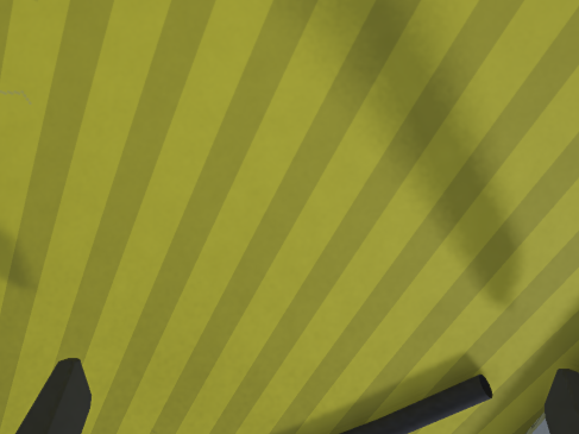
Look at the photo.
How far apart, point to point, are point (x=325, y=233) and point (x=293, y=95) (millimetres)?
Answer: approximately 27 millimetres
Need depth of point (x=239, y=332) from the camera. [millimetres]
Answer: approximately 130 millimetres
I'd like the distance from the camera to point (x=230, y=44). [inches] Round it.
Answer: approximately 4 inches
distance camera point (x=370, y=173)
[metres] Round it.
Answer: approximately 0.10 metres
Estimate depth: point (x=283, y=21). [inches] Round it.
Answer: approximately 4 inches
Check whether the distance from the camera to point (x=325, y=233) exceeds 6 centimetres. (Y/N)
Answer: Y
